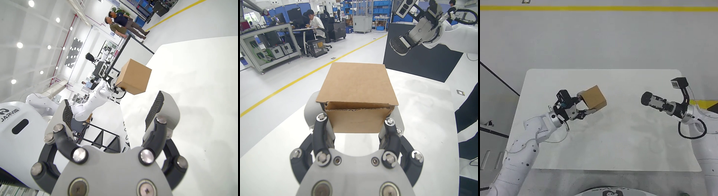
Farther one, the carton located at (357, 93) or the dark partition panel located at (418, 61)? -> The dark partition panel.
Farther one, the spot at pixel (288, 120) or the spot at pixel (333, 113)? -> The spot at pixel (288, 120).
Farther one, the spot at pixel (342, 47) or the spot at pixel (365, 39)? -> The spot at pixel (365, 39).
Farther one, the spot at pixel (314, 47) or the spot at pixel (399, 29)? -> The spot at pixel (314, 47).
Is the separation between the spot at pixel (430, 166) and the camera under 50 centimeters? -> Yes.
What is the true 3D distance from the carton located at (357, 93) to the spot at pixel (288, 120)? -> Approx. 39.8 centimeters.
